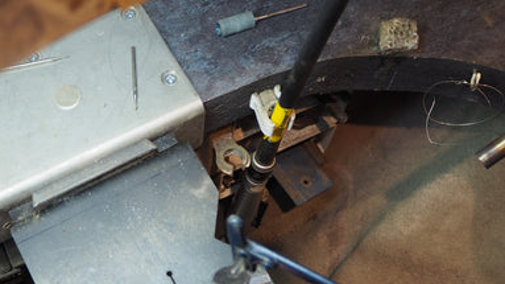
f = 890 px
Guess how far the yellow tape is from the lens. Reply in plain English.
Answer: It's roughly 55.3 cm from the lens.
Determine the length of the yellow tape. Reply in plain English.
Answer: I'd guess 2.2 cm.
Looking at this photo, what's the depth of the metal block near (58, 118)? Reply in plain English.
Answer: Its depth is about 56.6 cm.
